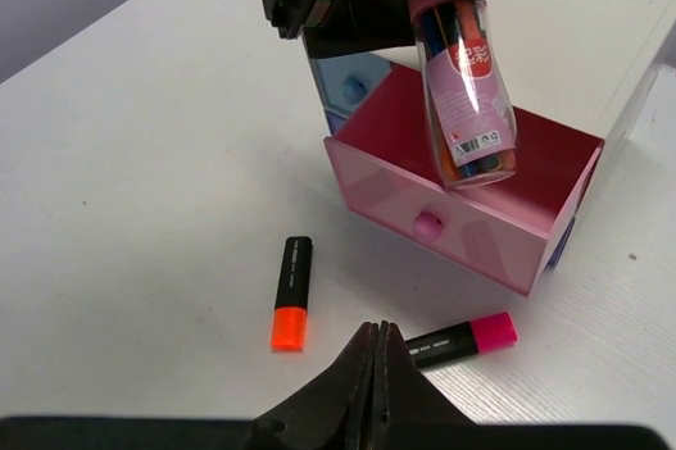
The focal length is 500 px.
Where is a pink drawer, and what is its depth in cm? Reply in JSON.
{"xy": [500, 228], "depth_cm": 28.1}
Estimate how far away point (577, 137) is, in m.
0.299
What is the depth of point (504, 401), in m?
0.381
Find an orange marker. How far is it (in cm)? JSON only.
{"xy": [295, 267], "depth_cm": 43.6}
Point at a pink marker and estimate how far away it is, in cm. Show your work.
Position in the image: (484, 336)
Opposite edges: (458, 325), (466, 356)
Size in pixels = sqrt((466 - 458)**2 + (356 - 325)**2) = 32 px
Physical size ~ 2.5 cm
Depth = focal length * physical size / size in pixels = 500 * 2.5 / 32 = 39.1 cm
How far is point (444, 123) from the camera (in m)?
0.267
